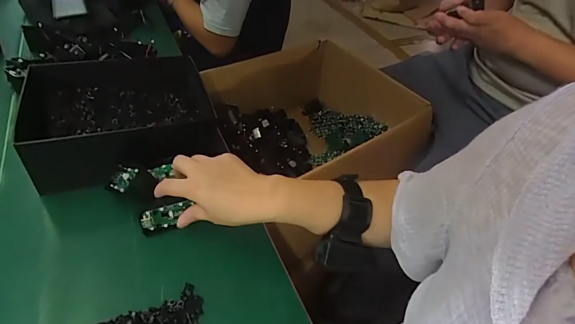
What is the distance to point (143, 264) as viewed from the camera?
1.290 ft

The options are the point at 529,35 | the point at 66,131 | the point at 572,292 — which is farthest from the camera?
the point at 529,35

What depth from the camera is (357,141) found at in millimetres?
931

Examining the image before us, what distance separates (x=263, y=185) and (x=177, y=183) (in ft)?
0.313

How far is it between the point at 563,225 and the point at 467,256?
61 mm

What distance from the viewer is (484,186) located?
0.226 meters

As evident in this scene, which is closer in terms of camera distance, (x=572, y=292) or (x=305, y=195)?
(x=572, y=292)

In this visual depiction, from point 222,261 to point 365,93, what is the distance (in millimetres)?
789

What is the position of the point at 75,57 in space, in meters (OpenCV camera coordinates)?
(-0.361, -0.178, 0.581)

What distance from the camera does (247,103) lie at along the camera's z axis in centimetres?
100.8

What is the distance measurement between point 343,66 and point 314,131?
210mm

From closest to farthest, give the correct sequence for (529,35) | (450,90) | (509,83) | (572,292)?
(572,292) < (529,35) < (509,83) < (450,90)

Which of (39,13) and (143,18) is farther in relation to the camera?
(143,18)

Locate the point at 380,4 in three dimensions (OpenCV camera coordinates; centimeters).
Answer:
(61.0, -103.1, 224.9)

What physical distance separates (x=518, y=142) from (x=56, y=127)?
0.520 metres

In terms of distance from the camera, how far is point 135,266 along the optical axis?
1.276 feet

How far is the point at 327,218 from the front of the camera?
14.48 inches

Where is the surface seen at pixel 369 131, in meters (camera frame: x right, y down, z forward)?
(0.221, -0.082, 0.939)

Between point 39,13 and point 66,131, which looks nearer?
point 66,131

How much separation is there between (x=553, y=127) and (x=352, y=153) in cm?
49.0

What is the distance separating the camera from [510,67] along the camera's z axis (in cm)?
66.7

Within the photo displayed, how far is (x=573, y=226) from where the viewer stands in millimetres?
159

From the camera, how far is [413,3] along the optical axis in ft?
7.477
